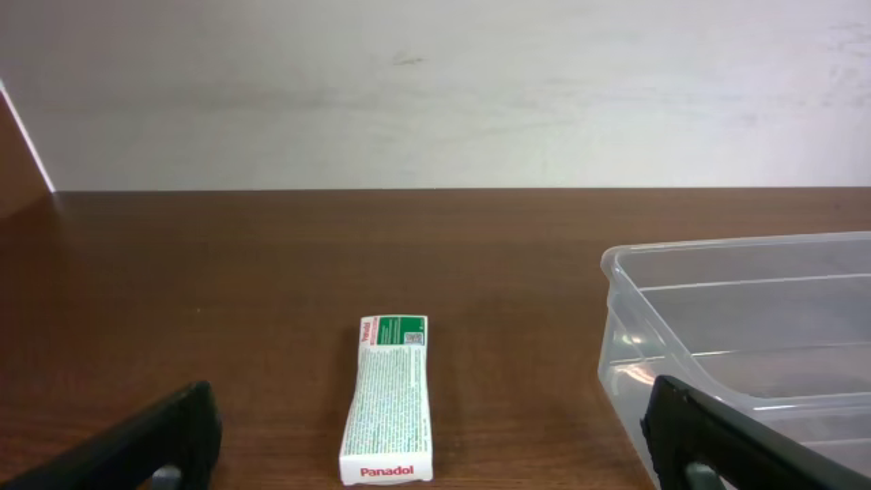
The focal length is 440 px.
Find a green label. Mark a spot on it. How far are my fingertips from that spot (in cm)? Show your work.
Where the fingertips would meet: pixel (431, 402), depth ≈ 9.5 cm
Green label: pixel (400, 328), depth ≈ 32.2 cm
Forward = object depth - fingertip depth = 32.2 - 9.5 = 22.7 cm
Right of the fingertips ≈ -2.5 cm
Down from the fingertips ≈ 2.6 cm
Distance = sqrt(forward^2 + right^2 + down^2) = sqrt(22.7^2 + (-2.5)^2 + 2.6^2) = 23.0 cm
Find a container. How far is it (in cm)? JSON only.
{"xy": [739, 313], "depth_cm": 32.2}
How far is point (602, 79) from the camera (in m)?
0.551
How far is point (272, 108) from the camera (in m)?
0.570
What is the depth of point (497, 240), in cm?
49.7
